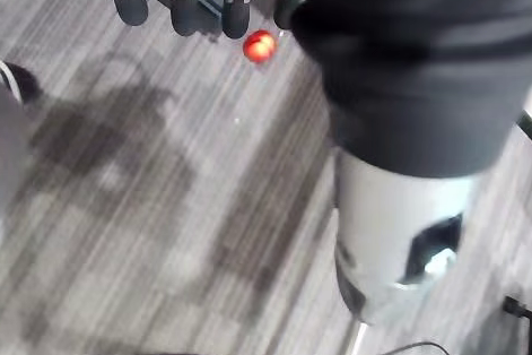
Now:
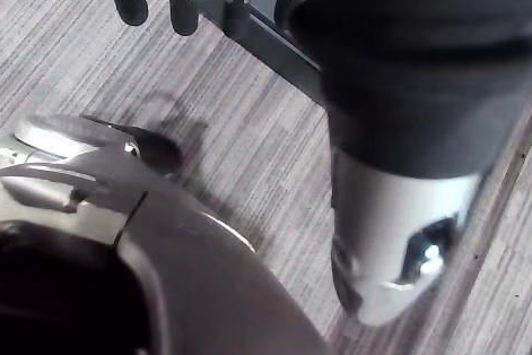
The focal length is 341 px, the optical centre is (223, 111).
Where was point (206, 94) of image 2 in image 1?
[62, 8]
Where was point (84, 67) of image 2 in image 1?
out of view
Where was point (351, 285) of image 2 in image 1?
on the gripper
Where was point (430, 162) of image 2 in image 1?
on the gripper
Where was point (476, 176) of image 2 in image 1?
on the gripper
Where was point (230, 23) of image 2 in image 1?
on the gripper
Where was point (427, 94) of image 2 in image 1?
on the gripper
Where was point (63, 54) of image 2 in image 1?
out of view
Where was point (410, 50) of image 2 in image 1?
on the gripper
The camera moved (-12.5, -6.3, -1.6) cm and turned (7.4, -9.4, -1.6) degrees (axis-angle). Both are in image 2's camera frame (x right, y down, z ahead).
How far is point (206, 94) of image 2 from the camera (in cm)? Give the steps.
In image 1: (62, 8)
Lens distortion: small
Corrected for the turn = (62, 8) rotated by (-7.4, 9.4, 1.6) degrees = (132, 56)
Shift in x = 132 - 206 = -74 px
Pixels from centre = 132 - 223 = -91 px
Depth = (focal length * move right - pixels from centre * move ahead) / shift = (341 * (-12.5) - (-91) * (-1.6)) / (-74) = (-4262.5 - 145.6) / (-74) = -4408.1 / (-74) = 59.6 cm
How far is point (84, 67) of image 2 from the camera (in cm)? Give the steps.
In image 1: out of view, so can't triangulate
Depth by eye ~ 56.2 cm
